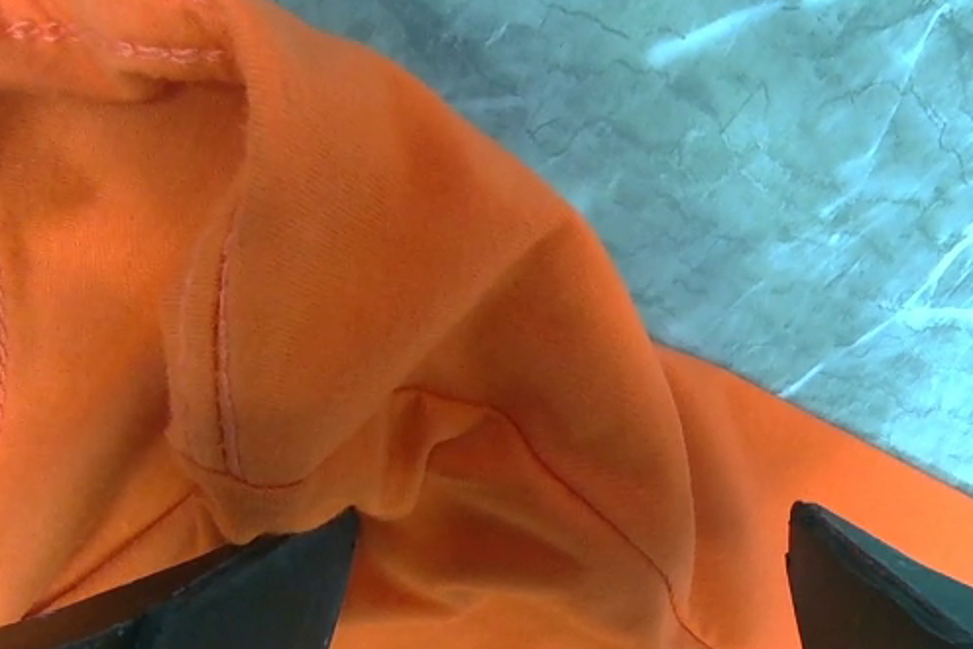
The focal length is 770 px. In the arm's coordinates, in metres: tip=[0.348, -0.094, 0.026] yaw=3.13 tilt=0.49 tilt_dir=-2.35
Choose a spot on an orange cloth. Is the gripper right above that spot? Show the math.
Orange cloth: pixel (276, 299)
Spot straight below the gripper: (562, 511)
Gap right in the picture ≈ -0.043 m
Gap up in the picture ≈ 0.053 m
Picture right, in the arm's axes = (cos(yaw), sin(yaw)) = (cos(3.13), sin(3.13)) = (-1.000, 0.012)
Picture up, in the arm's axes = (-sin(yaw), cos(yaw)) = (-0.012, -1.000)
Move = gap right × picture right + gap up × picture up = -0.043 × (-1.000, 0.012) + 0.053 × (-0.012, -1.000) = (0.042, -0.054) m
Target = tip + move = (0.348, -0.094) + (0.042, -0.054) = (0.390, -0.148) m
Distance to move = √(0.042² + (-0.054)²) = 0.068 m
Lined up (within 0.02 m)? 0.068 ≥ 0.02, so no
